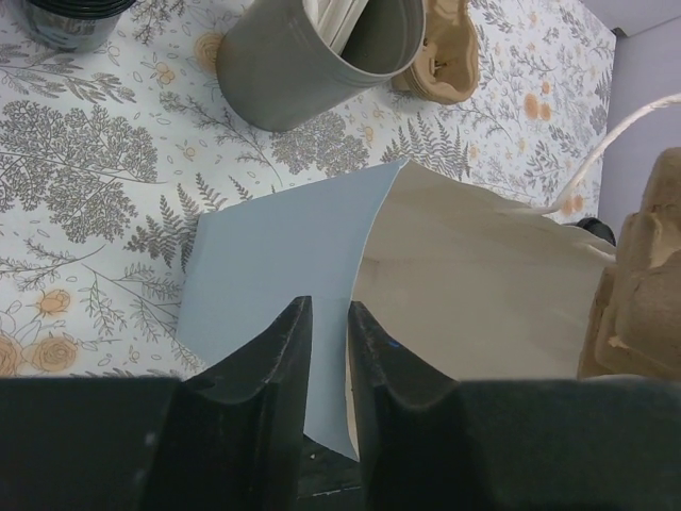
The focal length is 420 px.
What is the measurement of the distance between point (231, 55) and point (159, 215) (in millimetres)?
147

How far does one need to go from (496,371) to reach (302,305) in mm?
239

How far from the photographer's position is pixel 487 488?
0.093 feet

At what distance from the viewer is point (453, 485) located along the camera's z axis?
0.105ft

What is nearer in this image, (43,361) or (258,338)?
(258,338)

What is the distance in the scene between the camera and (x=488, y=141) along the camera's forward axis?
23.28 inches

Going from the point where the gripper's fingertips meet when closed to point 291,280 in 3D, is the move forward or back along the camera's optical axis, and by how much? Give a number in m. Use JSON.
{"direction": "forward", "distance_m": 0.040}

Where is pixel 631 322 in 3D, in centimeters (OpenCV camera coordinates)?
(8.2, 1.7, 11.3)

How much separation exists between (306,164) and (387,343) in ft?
1.159

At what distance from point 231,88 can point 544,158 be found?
1.729 feet

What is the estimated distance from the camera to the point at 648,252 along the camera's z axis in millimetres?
117

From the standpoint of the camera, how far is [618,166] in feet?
2.598

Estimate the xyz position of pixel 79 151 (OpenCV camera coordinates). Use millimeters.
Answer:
(-196, -83, 320)

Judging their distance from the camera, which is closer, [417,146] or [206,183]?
[206,183]

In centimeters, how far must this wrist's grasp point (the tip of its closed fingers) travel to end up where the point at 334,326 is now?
1.0

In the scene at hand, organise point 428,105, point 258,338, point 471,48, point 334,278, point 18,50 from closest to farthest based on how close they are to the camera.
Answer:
point 258,338, point 334,278, point 18,50, point 471,48, point 428,105

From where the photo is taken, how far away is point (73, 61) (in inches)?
12.46

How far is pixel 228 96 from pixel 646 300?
0.357 m

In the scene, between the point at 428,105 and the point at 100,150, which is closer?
the point at 100,150

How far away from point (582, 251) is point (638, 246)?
0.497 ft

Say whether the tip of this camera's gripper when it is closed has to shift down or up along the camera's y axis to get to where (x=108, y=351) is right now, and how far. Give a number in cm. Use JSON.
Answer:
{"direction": "down", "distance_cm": 5.7}

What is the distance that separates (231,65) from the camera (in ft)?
1.149

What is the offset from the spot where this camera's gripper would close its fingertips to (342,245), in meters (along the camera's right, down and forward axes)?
(0.005, -0.023, 0.013)

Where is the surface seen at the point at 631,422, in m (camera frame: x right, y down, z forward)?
(0.023, 0.012, 0.031)

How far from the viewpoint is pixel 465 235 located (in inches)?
10.68

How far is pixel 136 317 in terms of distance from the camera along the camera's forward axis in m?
0.346

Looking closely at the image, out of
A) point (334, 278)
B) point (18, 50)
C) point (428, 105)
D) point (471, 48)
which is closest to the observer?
point (334, 278)
